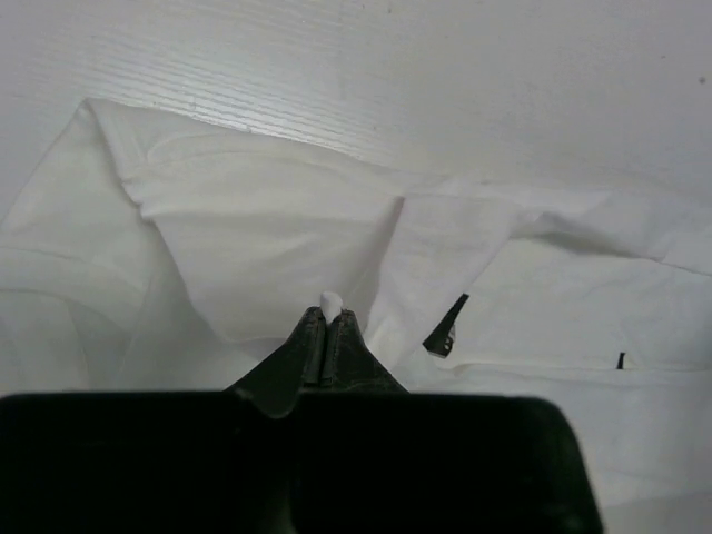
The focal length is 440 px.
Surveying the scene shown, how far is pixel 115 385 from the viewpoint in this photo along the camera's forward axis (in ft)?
0.79

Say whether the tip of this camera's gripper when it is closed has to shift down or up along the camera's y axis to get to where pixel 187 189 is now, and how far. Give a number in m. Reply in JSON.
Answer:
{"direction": "up", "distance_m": 0.062}

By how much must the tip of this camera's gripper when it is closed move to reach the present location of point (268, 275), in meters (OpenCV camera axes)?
(-0.042, -0.014, 0.115)

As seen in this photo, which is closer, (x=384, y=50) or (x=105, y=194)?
(x=105, y=194)

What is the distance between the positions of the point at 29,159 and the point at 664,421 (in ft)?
1.81

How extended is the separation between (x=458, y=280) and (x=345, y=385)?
0.24 meters

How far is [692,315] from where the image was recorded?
421mm

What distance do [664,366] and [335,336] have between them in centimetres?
43.7

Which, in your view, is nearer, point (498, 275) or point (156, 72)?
point (156, 72)

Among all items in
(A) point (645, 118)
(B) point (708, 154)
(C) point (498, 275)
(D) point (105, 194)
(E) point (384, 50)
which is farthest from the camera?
(B) point (708, 154)

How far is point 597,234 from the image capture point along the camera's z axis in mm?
362

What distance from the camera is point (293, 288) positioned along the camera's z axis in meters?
0.27

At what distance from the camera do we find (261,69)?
0.818 feet

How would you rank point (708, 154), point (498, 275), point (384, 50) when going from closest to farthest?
point (384, 50) → point (498, 275) → point (708, 154)

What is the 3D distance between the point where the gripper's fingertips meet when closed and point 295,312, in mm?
127

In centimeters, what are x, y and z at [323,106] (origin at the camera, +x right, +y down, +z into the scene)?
(-1.5, -10.0, 26.5)

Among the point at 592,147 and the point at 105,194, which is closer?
the point at 105,194

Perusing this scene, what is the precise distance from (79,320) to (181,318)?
5.1cm

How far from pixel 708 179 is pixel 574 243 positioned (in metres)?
0.18

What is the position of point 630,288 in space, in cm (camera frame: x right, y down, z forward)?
(25.1, 1.6, 38.5)

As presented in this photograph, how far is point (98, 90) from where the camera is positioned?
0.22 metres

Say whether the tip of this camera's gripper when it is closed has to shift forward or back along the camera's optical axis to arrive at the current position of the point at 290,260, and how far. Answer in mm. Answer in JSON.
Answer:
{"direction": "forward", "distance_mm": 119}

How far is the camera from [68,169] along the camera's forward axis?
0.22 m

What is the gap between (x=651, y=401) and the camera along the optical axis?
412mm

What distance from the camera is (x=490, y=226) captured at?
312mm

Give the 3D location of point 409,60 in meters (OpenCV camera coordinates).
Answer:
(0.041, -0.137, 0.282)

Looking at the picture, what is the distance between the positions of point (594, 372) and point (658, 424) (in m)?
0.11
